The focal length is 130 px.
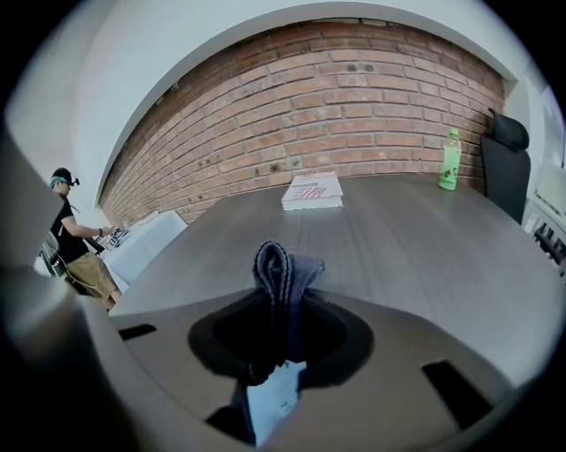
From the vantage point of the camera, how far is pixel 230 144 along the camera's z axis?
0.538 meters

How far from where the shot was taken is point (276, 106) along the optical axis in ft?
1.377

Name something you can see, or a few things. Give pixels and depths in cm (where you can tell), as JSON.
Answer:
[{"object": "cloth", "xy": [283, 266], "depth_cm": 9.8}, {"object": "person", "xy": [75, 239]}, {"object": "black chair", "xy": [506, 169]}, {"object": "green bottle", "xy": [451, 160]}]

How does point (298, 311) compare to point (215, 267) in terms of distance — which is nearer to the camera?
point (298, 311)

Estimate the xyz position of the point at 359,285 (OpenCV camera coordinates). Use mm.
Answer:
(108, 85, 159)

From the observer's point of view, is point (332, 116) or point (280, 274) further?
point (332, 116)

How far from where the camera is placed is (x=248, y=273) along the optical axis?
0.742 feet

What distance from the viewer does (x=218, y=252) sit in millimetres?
293

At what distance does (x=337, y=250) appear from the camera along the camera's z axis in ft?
0.733

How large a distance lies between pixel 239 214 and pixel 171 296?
30.8cm

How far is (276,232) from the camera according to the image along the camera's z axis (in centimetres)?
31.0

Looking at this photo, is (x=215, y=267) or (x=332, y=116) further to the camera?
(x=332, y=116)

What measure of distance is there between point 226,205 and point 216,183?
0.204m

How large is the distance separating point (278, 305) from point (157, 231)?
1.044 m

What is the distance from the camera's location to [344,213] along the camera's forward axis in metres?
0.311

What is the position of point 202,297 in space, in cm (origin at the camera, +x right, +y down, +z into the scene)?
(-14.0, 12.9, 19.7)

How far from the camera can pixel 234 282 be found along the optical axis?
0.706 feet

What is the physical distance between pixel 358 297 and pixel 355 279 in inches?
1.09
